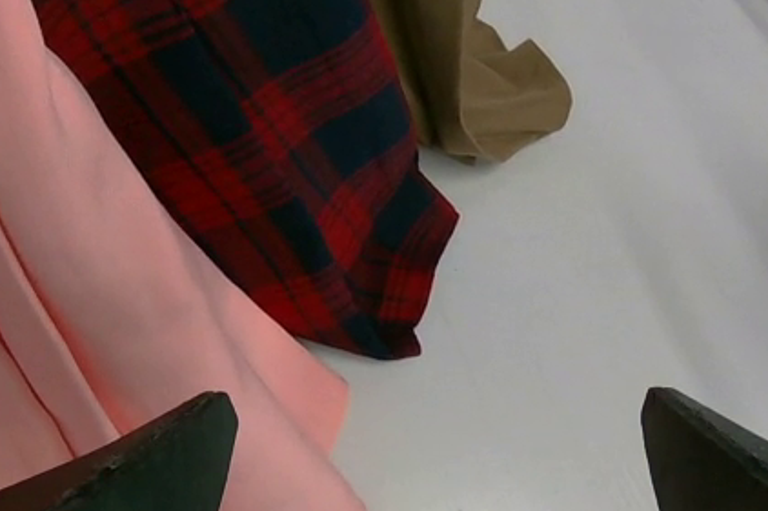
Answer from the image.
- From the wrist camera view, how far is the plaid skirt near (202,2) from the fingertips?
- 15.5 cm
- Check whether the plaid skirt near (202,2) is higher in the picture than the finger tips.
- yes
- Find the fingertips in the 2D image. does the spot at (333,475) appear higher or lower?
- lower
